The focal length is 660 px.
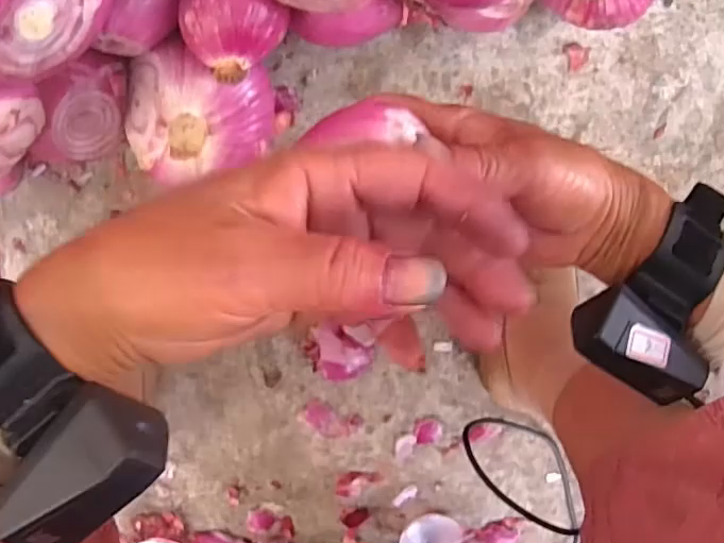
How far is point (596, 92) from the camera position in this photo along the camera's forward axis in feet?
1.542

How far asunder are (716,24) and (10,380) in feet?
1.787

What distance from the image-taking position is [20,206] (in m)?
0.451

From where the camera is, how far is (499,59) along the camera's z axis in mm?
456

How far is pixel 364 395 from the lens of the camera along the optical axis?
542mm

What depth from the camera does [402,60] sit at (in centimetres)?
44.9

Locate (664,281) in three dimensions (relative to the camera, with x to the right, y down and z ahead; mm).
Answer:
(139, 3, 279)

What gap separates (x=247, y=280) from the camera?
0.174m

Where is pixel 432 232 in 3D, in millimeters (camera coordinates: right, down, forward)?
(24, -13, 221)

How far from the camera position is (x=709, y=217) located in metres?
0.282

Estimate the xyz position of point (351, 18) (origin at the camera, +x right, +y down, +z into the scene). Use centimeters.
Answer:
(-0.6, -14.4, 35.2)

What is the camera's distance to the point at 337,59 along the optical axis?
1.459ft

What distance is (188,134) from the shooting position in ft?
1.249
